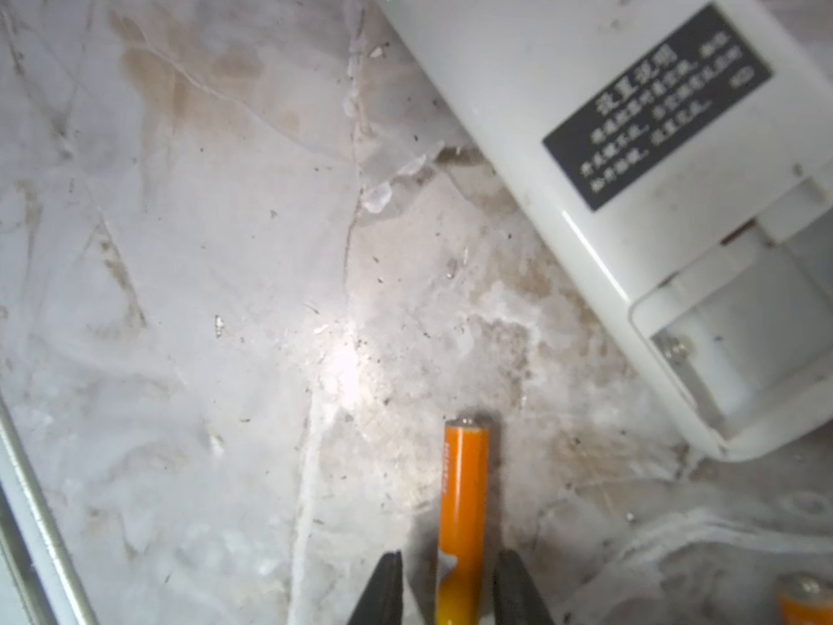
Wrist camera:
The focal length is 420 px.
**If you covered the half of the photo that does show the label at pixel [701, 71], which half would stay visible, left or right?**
left

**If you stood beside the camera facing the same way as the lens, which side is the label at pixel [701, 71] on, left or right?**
right

